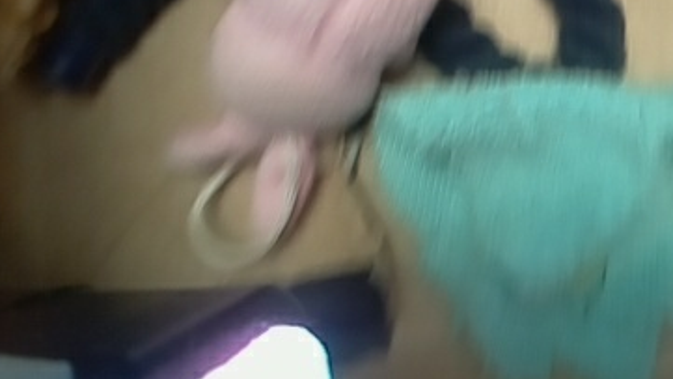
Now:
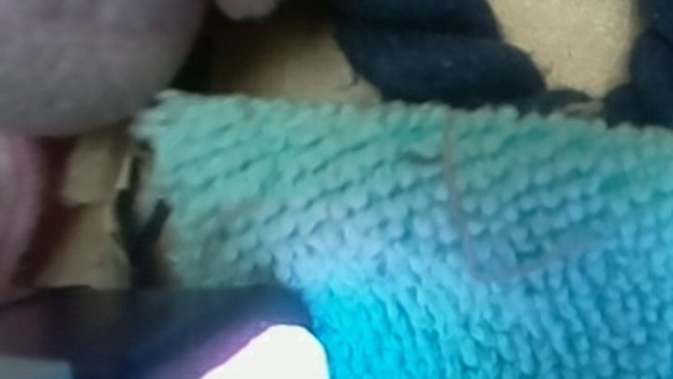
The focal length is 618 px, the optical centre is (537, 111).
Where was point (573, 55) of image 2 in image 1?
[532, 43]
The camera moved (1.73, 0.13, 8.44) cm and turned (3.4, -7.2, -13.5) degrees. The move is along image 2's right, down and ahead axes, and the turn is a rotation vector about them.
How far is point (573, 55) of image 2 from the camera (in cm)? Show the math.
Same point in image 1: (532, 43)
Lens distortion: small
Corrected for the turn = (532, 43) rotated by (-3.4, 7.2, 13.5) degrees = (621, 89)
Shift in x = 621 - 573 = 48 px
Pixels from centre = 621 - 537 = 84 px
Depth = (focal length * move right - pixels from centre * move ahead) / shift = (618 * 1.73 - 84 * 8.44) / 48 = (1069.14 - 708.96) / 48 = 360.18 / 48 = 7.5 cm
